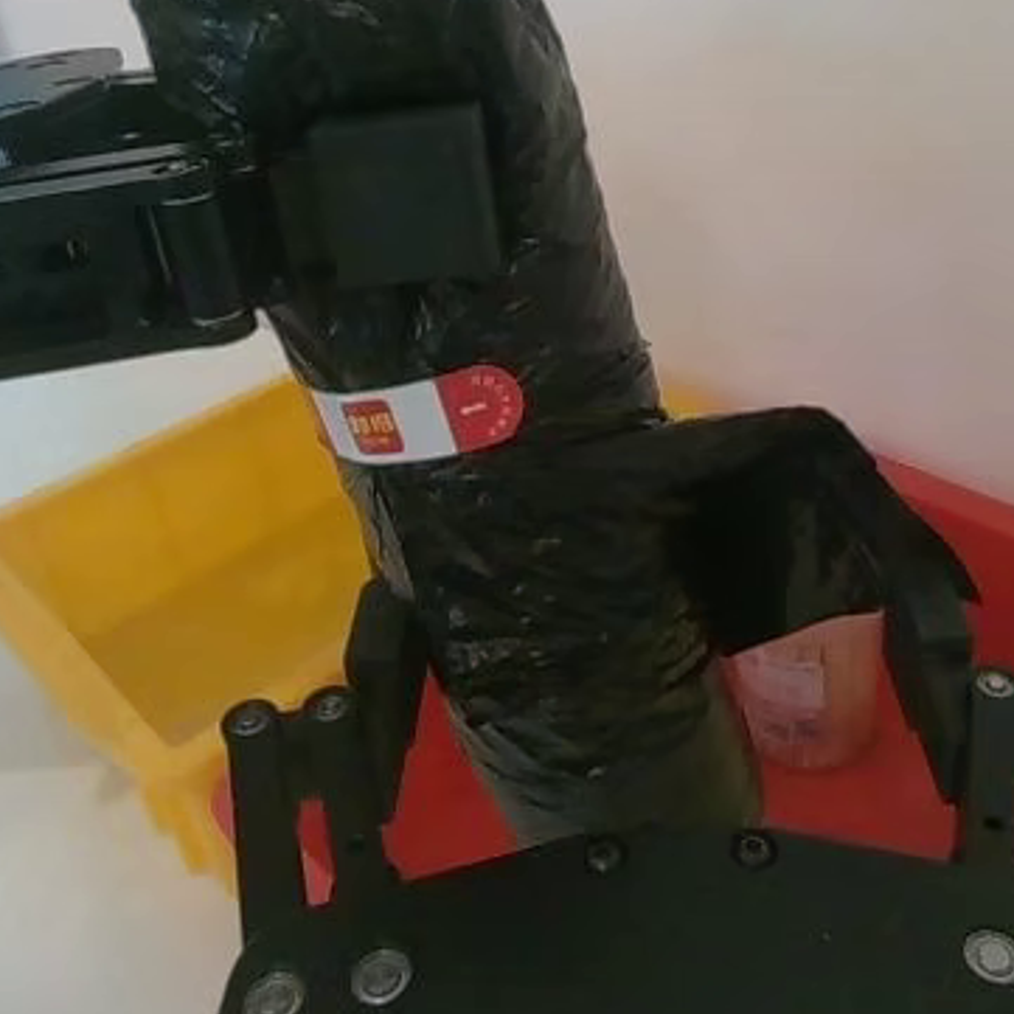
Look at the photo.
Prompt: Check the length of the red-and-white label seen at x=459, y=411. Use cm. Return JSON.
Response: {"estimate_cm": 2.6}

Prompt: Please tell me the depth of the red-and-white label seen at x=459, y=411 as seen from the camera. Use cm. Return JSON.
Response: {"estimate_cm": 13.6}

